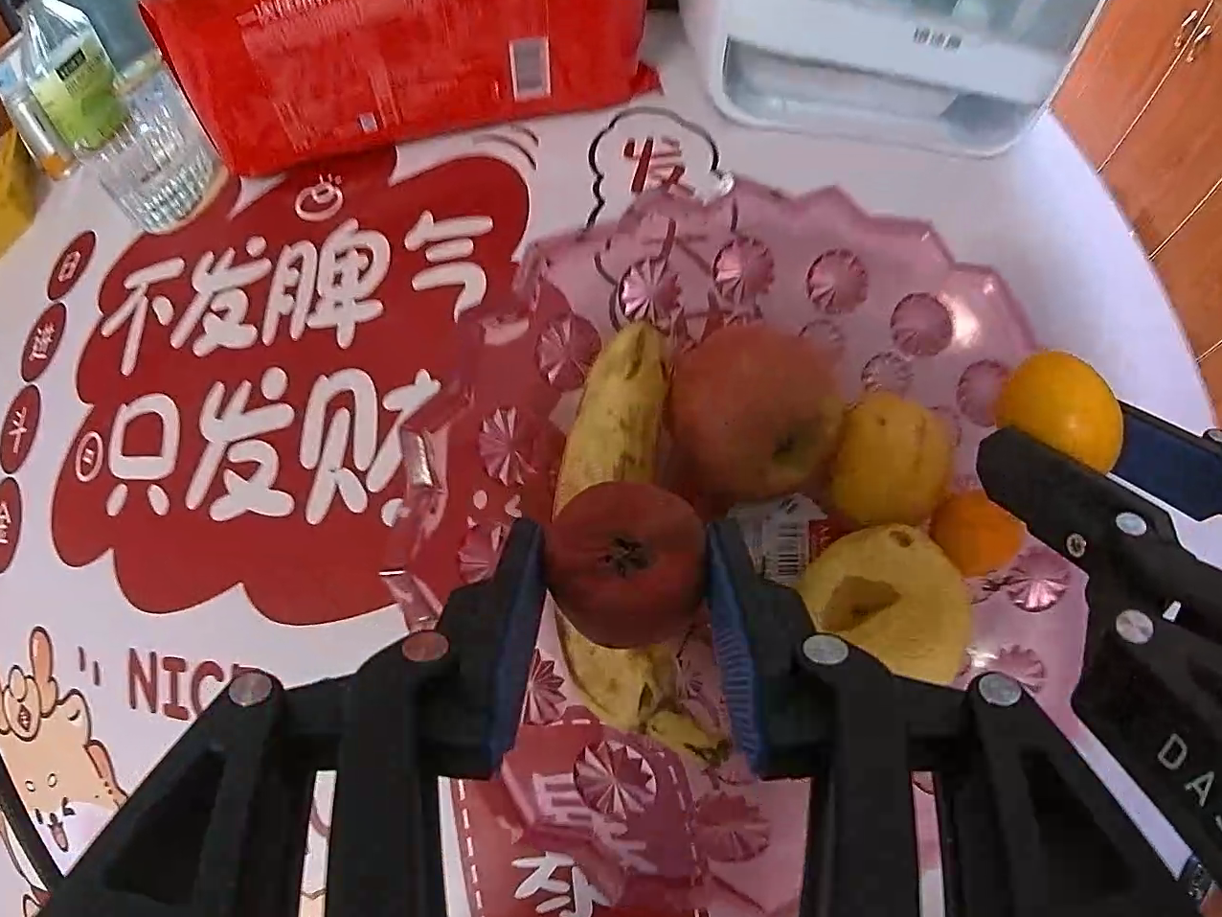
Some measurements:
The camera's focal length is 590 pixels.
Comparing the small red fruit at pixel 626,546 with the apple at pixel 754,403, is it an error to call the small red fruit at pixel 626,546 the larger one?
yes
Held up at the same distance, which would hide a larger area of the wall behind it, the apple or the small red fruit at pixel 626,546?
the apple
If the apple gets picked up only if it is not closer to the camera than the small red fruit at pixel 626,546, does the apple get picked up?
yes
If a gradient fades the image to black at its bottom edge, which of the apple or the small red fruit at pixel 626,546 would be dimmed more?
the small red fruit
